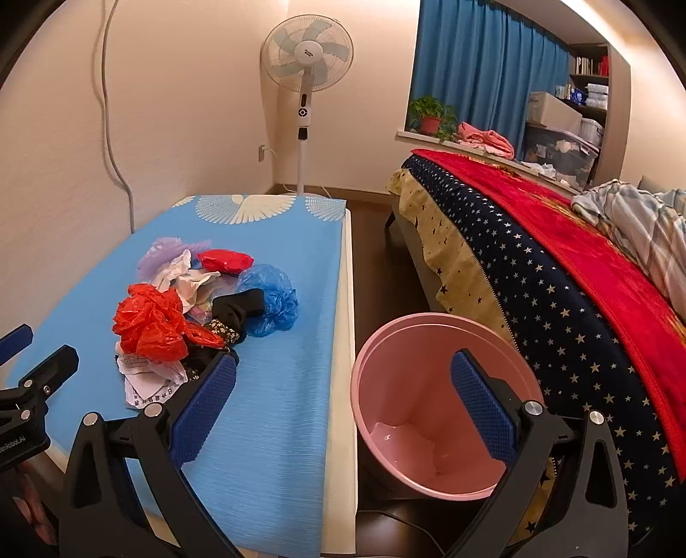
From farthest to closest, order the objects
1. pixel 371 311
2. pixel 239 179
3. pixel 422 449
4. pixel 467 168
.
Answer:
pixel 239 179
pixel 371 311
pixel 467 168
pixel 422 449

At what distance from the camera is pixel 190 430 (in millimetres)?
64

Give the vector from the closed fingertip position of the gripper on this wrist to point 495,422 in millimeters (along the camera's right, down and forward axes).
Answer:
(49, 9, -63)

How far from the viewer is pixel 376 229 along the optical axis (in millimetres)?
1385

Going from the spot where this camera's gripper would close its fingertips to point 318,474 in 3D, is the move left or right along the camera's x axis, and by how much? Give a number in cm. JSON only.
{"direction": "left", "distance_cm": 2.0}

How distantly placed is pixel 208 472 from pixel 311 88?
57.42 inches

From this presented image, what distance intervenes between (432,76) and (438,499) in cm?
244.8

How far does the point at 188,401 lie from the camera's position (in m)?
0.07

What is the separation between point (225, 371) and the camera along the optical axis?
0.315 ft

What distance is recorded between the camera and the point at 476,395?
82mm

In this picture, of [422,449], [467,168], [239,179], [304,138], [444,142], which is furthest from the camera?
[444,142]

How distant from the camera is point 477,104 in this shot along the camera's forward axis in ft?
5.46

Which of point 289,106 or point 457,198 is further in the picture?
point 289,106

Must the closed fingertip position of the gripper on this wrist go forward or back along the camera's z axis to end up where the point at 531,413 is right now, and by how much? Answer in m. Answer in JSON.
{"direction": "back", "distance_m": 0.071}

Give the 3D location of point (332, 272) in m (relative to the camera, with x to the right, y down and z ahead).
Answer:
(-0.014, -0.013, 0.379)

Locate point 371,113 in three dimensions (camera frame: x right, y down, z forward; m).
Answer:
(0.171, -0.995, 1.326)

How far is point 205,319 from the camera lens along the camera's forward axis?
0.928 feet

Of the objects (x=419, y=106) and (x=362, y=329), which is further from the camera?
(x=419, y=106)

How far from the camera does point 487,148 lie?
139.4 cm

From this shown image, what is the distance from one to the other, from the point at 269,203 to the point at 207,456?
0.56 meters

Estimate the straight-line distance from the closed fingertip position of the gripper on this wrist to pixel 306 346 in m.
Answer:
0.16

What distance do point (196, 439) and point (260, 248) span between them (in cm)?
40.5

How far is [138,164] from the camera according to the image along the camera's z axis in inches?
15.75

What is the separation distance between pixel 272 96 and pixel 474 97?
1.70 meters

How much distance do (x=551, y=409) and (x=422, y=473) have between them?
11.33 inches

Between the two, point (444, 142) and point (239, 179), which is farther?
point (444, 142)

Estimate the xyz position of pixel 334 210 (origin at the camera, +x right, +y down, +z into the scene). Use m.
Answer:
(-0.019, -0.163, 0.584)
